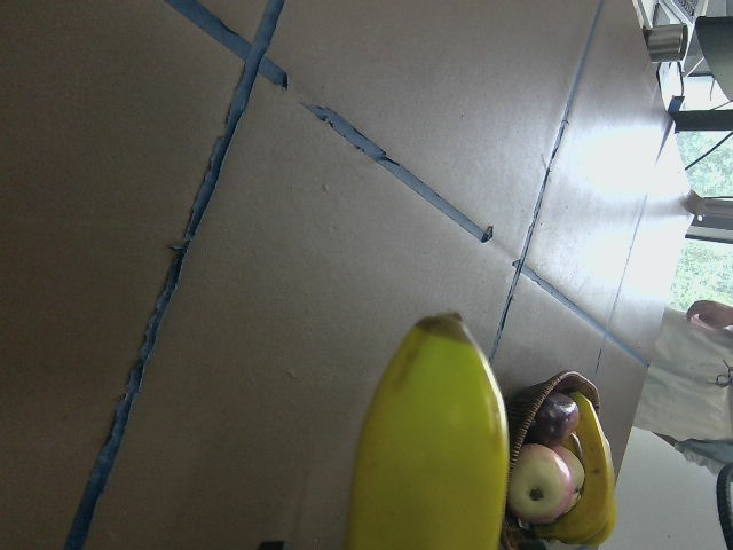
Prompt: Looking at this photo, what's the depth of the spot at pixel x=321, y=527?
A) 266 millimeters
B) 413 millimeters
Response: B

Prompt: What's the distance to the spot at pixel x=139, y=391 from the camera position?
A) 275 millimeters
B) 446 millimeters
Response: A

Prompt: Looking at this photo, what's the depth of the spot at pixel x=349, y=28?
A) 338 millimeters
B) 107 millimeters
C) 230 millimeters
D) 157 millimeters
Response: A

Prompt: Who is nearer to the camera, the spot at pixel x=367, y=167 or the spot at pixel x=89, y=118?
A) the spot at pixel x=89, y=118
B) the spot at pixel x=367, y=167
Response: A

